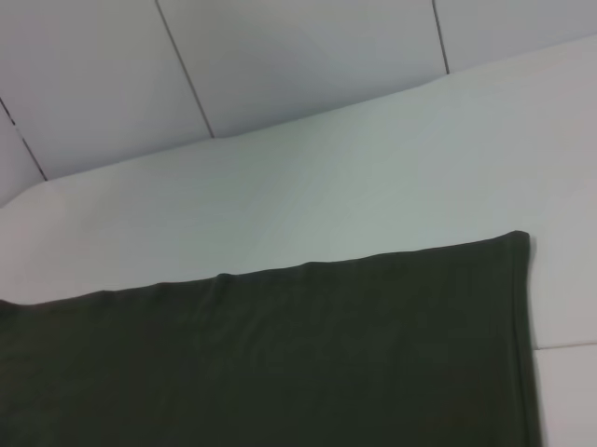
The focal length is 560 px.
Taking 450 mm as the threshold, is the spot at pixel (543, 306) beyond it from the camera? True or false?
false
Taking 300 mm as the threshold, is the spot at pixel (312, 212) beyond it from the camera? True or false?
true
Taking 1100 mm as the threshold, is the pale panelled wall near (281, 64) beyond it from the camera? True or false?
false
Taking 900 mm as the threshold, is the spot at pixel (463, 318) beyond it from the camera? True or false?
false
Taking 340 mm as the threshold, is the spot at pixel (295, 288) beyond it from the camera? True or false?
true
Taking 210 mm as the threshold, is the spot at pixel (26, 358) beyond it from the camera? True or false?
true
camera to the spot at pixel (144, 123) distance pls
around 969 mm
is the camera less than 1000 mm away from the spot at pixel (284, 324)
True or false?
true
